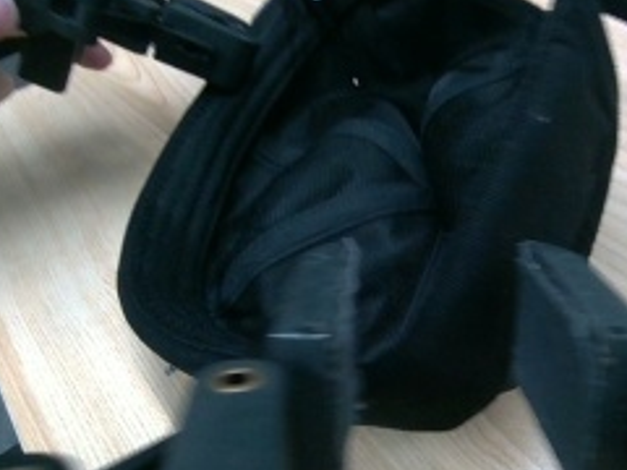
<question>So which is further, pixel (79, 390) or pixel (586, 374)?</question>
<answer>pixel (79, 390)</answer>
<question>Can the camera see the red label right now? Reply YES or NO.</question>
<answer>NO</answer>
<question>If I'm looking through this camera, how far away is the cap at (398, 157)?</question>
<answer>approx. 21.6 cm</answer>
